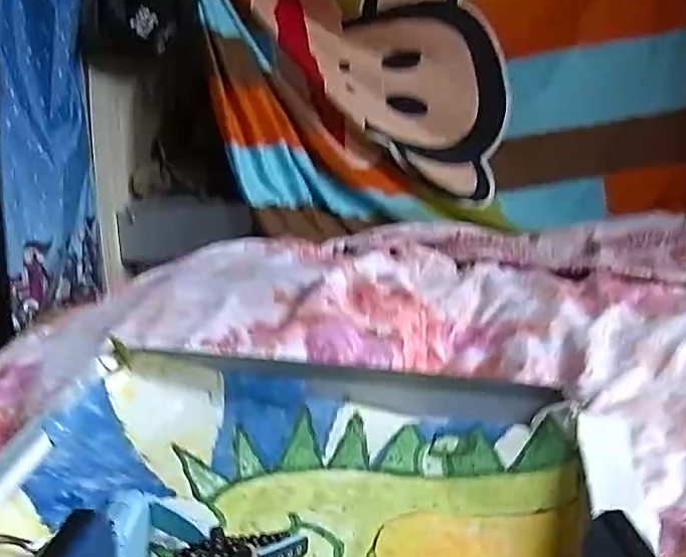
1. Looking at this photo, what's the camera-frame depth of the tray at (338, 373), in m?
0.443 m.
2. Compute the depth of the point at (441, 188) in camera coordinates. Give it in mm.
1520 mm.
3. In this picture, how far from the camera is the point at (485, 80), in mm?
1543 mm.
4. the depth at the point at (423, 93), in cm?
157.2 cm.
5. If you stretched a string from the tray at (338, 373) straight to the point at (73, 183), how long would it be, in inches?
39.5 in.
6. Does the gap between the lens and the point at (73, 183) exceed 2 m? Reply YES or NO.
NO.
